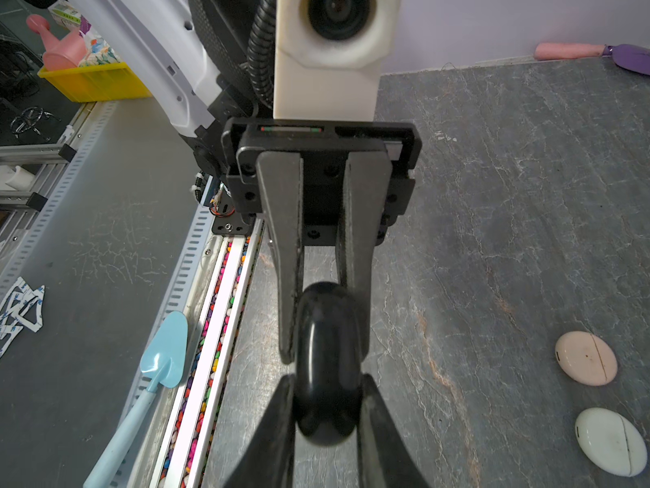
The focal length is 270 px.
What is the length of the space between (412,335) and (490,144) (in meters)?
0.31

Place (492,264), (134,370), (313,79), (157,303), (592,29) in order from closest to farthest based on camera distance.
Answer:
(313,79) → (492,264) → (134,370) → (157,303) → (592,29)

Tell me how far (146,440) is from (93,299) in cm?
23.9

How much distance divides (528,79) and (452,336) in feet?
1.44

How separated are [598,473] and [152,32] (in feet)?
1.80

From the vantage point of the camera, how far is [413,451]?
11.83 inches

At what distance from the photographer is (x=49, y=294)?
476 millimetres

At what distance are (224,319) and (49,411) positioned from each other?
0.895 feet

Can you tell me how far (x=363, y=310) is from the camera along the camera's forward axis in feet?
0.34

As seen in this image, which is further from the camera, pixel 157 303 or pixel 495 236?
pixel 157 303

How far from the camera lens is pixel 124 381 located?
1.284 ft

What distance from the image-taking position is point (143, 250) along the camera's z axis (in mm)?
475

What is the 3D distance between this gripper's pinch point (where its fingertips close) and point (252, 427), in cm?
30.4

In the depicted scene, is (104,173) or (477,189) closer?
(477,189)

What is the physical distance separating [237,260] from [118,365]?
0.718ft

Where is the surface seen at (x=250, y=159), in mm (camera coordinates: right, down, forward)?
(-35, -37, 126)

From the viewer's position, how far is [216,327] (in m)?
0.40

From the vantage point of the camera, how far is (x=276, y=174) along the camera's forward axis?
0.390 feet

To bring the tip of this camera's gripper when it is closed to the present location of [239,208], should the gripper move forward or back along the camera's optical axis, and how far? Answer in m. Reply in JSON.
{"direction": "forward", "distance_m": 0.066}

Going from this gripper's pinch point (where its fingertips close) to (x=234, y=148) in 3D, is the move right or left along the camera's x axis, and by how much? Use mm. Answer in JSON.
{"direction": "left", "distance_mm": 45}

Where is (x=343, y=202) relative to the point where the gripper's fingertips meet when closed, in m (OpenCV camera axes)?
(0.010, -0.065, 0.029)

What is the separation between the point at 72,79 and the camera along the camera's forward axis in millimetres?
631

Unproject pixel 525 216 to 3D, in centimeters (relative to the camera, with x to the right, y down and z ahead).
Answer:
(27.5, -3.6, 37.5)

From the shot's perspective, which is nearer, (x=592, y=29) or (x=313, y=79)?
(x=313, y=79)

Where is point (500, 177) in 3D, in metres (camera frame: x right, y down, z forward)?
(0.260, -0.092, 0.404)

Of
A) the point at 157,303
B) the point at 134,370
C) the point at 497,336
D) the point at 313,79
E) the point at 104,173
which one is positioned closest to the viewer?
the point at 313,79

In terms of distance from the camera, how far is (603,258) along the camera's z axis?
0.34 meters
